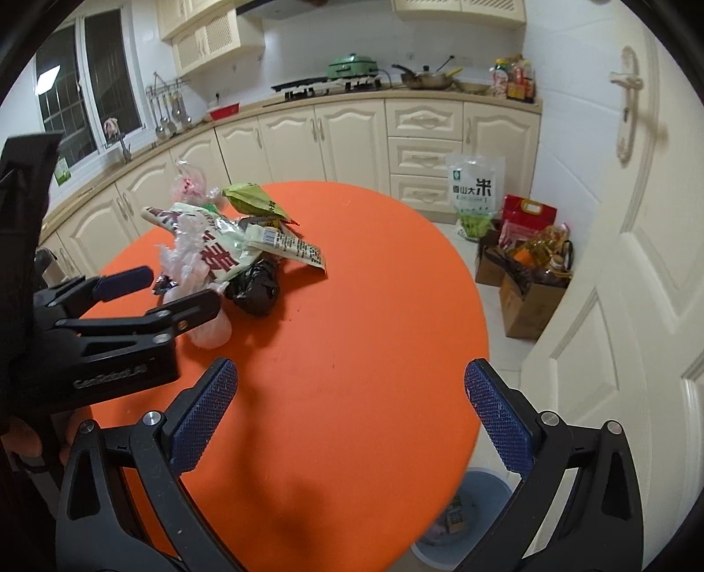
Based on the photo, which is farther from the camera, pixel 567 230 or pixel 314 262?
pixel 567 230

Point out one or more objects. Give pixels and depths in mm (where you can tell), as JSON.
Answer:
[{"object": "rice bag", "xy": [475, 194], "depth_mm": 1230}, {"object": "blue bin", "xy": [471, 529]}, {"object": "red bag", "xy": [528, 216], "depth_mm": 910}]

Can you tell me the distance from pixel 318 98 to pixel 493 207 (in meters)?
1.100

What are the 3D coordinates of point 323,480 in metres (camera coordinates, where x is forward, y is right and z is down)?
(0.119, -0.014, 0.107)

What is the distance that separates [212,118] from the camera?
5.064ft

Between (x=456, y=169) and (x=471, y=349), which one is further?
(x=456, y=169)

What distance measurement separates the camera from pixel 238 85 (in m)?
1.655

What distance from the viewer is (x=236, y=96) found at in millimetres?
1732

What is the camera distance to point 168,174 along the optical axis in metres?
1.262

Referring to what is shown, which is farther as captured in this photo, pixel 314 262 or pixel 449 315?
pixel 314 262

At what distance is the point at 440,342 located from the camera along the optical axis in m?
0.180

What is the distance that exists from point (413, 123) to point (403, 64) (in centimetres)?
59.5

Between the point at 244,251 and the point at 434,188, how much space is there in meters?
1.403

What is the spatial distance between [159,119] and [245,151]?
3.146ft

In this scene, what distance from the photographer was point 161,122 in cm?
151.2

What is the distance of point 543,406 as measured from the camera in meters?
0.537

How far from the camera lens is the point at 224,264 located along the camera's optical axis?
0.189m

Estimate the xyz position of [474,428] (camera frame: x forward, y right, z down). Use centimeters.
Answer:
(12.9, 7.3, 8.5)
